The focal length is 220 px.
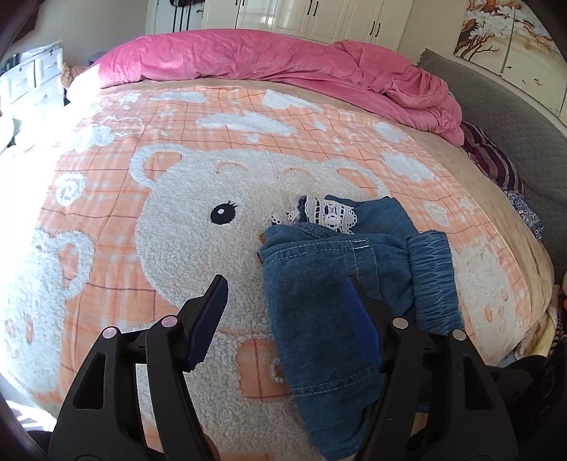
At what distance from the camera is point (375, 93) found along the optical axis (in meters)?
0.632

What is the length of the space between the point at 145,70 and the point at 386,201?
31.49 inches

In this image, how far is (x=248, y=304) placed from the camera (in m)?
0.159

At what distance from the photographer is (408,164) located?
0.399 meters

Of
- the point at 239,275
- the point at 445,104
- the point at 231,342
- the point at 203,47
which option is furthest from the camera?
the point at 445,104

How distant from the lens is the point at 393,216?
226 mm

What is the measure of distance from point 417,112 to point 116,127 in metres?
0.955

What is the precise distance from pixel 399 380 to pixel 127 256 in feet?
0.675

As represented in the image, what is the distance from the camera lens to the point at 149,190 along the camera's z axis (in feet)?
0.700

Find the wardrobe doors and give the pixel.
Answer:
(319, 17)

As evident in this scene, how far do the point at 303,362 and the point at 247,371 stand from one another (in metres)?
0.043

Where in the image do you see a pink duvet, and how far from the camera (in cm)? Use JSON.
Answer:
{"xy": [283, 67], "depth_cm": 60.1}

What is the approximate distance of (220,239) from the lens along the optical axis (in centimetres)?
19.5

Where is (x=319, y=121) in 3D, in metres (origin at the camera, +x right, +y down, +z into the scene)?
(0.074, -0.215, 0.409)

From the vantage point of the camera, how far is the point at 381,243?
0.150 metres

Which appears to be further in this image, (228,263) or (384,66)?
(384,66)

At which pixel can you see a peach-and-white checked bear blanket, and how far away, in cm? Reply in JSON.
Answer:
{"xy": [198, 198], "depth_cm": 22.4}

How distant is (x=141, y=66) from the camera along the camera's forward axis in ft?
1.525

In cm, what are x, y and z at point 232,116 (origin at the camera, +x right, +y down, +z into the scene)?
(-9.5, -20.8, 36.6)

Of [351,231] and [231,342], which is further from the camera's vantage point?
[351,231]
